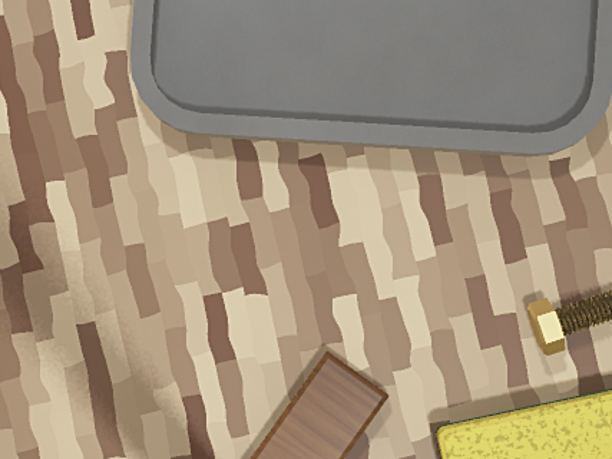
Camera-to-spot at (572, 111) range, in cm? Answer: 61.8 cm, roughly.
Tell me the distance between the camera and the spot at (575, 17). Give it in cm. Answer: Somewhere near 61.9 cm.
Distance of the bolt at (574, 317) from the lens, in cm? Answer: I'd estimate 60.3 cm.
